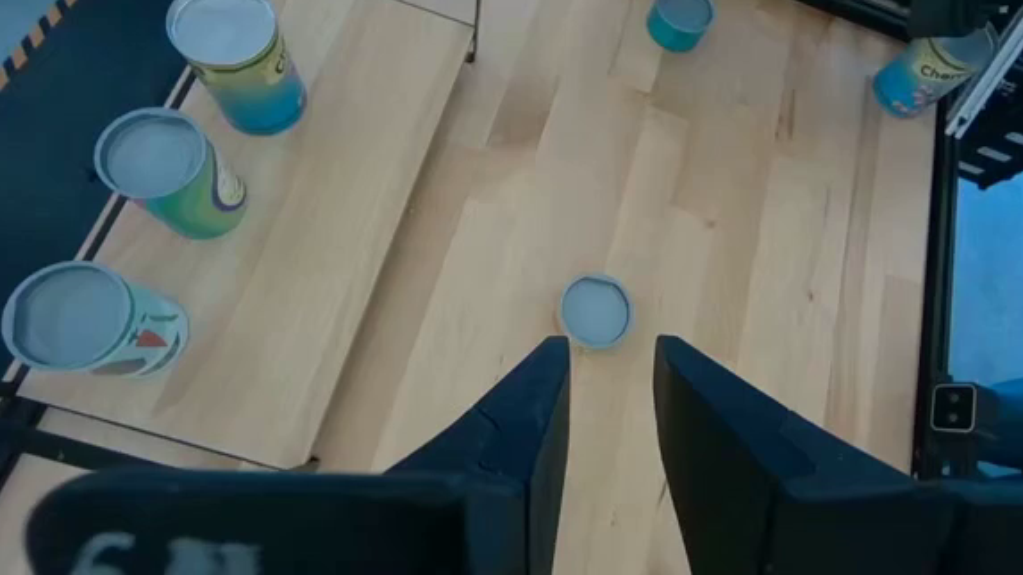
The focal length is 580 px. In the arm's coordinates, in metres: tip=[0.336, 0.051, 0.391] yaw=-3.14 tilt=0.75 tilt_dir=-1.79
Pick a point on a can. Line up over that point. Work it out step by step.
Can: at (222, 27)
Spot straight below the gripper: (471, 457)
Gap right in the image: about -0.195 m
Gap up in the image: about 0.266 m
Image right, in the arm's axes = (cos(yaw), sin(yaw)) = (cos(-3.14), sin(-3.14)) = (-1.000, -0.002)
Image up, in the arm's axes = (-sin(yaw), cos(yaw)) = (0.002, -1.000)
Move = gap right * image right + gap up * image up = -0.195 * (-1.000, -0.002) + 0.266 * (0.002, -1.000) = (0.196, -0.266) m
Goal = tip + move = (0.336, 0.051) + (0.196, -0.266) = (0.532, -0.215) m
Length of the move = sqrt(0.196^2 + (-0.266)^2) = 0.330 m
Lined up before moving (within 0.02 m)? 0.330 >= 0.02, so no
